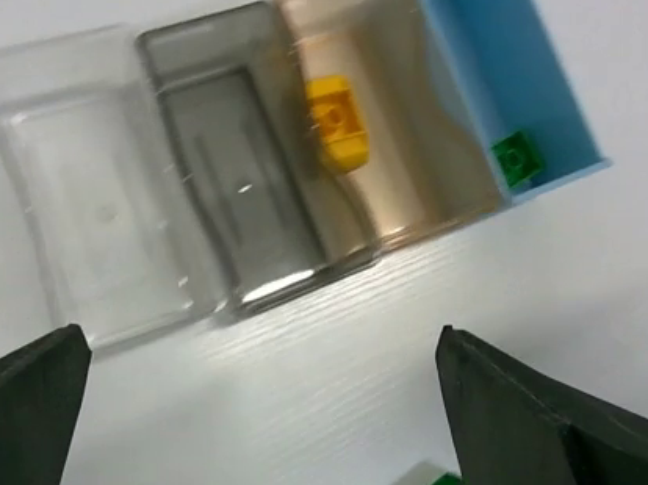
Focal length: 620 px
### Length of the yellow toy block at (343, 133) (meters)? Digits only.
0.063

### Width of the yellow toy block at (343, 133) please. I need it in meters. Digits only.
0.027

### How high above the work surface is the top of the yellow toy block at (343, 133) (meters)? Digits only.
0.029

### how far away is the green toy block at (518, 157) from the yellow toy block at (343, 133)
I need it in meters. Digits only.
0.119

